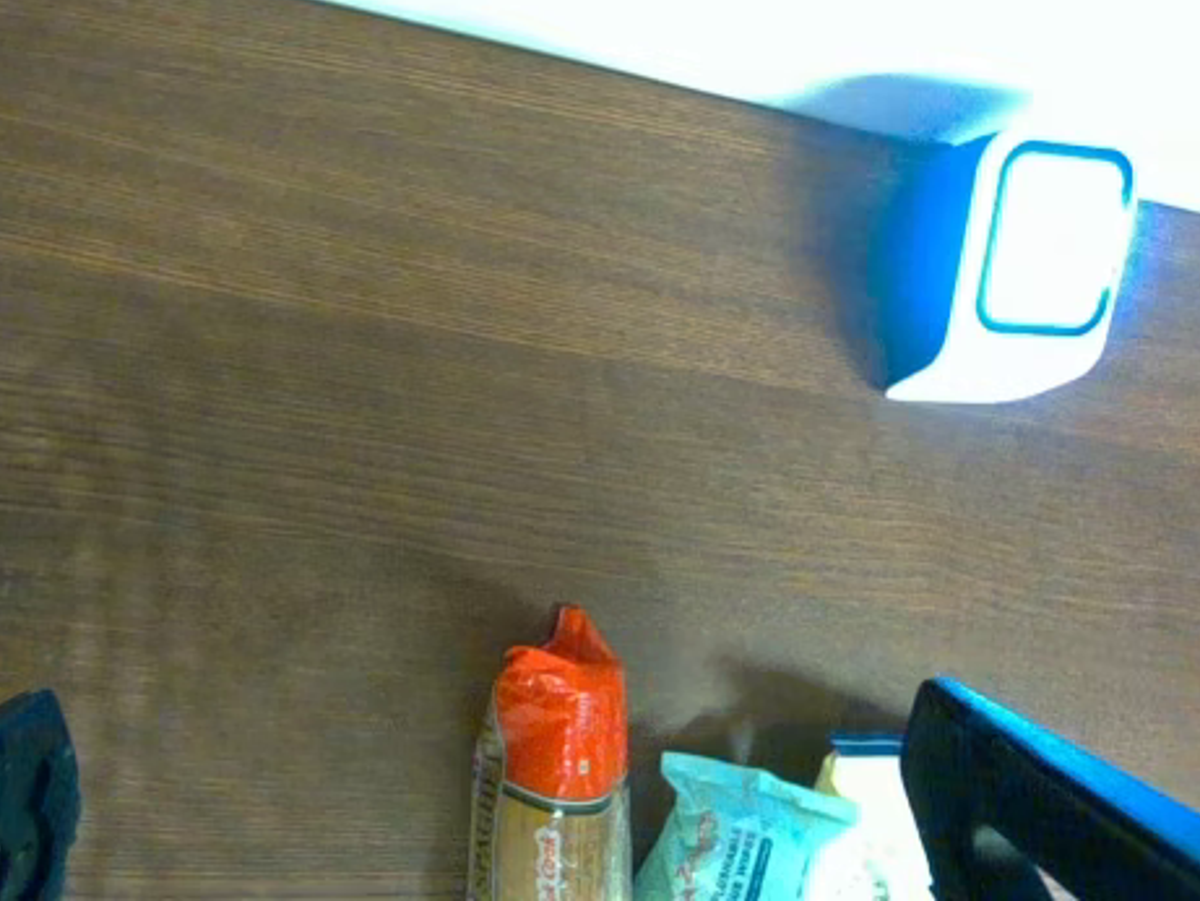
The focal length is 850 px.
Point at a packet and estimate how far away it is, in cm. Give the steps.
Position in the image: (553, 748)
Endpoints: (475, 753), (626, 753)
Apparent span = 626 - 475 = 151 px
Real span ≈ 6.3 cm
Distance from the camera = focal length * real span / apparent span = 850 * 6.3 / 151 = 35.5 cm
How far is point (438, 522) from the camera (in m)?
0.392
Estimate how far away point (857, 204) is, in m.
0.461
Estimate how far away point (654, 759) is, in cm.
40.1
